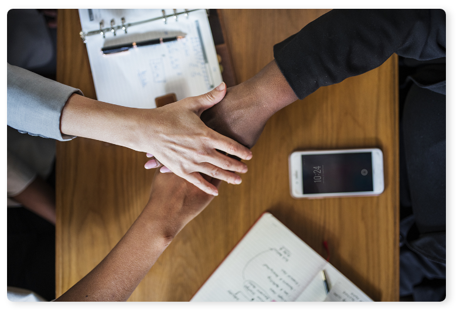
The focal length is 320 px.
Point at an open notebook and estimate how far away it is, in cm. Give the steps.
Location: (275, 270)
Edges: (218, 266), (371, 300)
Size in the image = √((371 − 218)² + (300 − 266)²) = 157 px
Real size ≈ 23.9 cm
Depth = focal length × real size / size in the image = 320 × 23.9 / 157 = 48.7 cm
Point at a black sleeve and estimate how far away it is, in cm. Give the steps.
Location: (357, 44)
Edges: (277, 63), (445, 23)
Size in the image = √((445 − 277)² + (63 − 23)²) = 173 px
Real size ≈ 22.2 cm
Depth = focal length × real size / size in the image = 320 × 22.2 / 173 = 41.1 cm
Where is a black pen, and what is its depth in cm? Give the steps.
Location: (138, 44)
Edges: (101, 50), (184, 36)
Size in the image = √((184 − 101)² + (50 − 36)²) = 84 px
Real size ≈ 12.7 cm
Depth = focal length × real size / size in the image = 320 × 12.7 / 84 = 48.4 cm
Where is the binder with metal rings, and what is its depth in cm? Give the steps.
Location: (128, 25)
Edges: (79, 36), (207, 9)
Size in the image = √((207 − 79)² + (36 − 9)²) = 131 px
Real size ≈ 20.0 cm
Depth = focal length × real size / size in the image = 320 × 20.0 / 131 = 48.9 cm
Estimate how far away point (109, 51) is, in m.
0.482
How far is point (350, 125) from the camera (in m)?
0.494
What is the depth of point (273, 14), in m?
0.496
